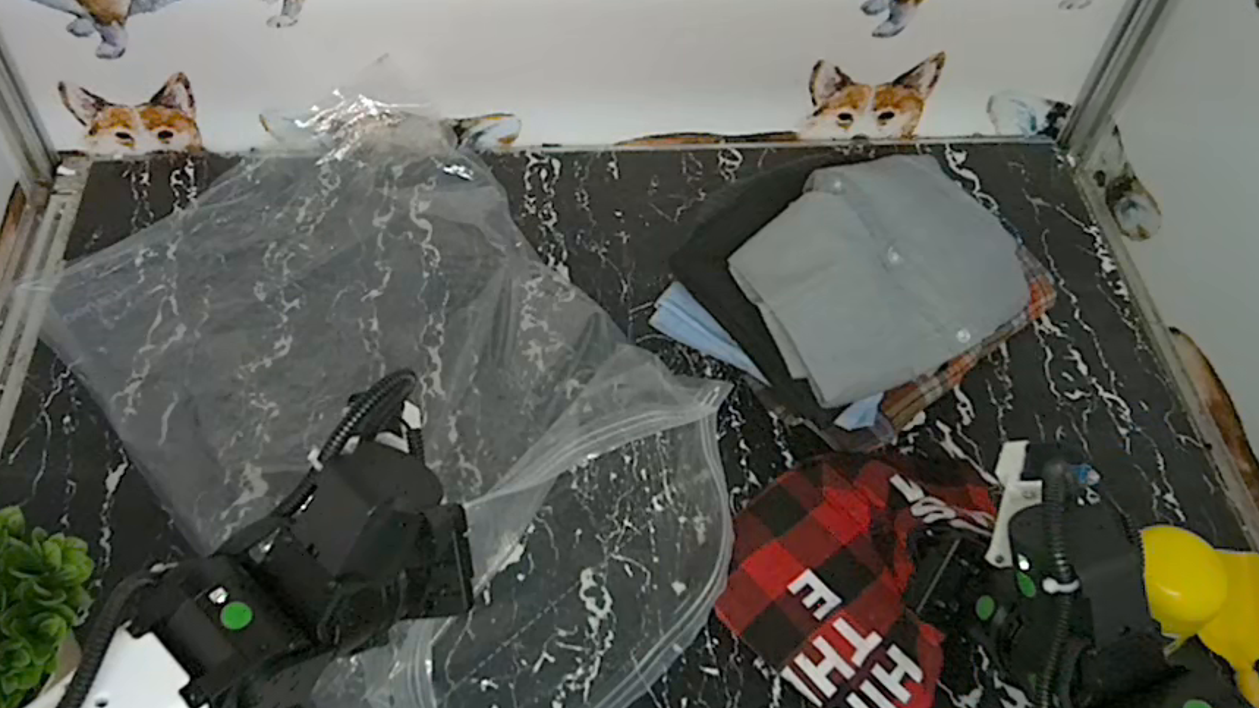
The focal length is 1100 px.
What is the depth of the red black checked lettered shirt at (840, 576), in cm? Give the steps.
Edges: (800, 701), (881, 452)
Actual span ≈ 21.6 cm
Apparent span = √((881 - 800)² + (701 - 452)²) = 262 px
Depth = focal length · actual span / apparent span = 1100 · 21.6 / 262 = 90.7 cm
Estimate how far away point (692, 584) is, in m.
0.912
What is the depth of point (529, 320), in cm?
109.0
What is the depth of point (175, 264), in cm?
114.9
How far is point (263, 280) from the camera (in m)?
1.134
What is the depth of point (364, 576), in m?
0.596
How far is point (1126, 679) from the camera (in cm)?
61.6
